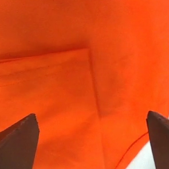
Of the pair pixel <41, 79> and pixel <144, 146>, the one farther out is pixel <144, 146>.
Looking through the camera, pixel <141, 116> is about 22 centimeters away.
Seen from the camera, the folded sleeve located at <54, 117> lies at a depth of 21 centimeters.
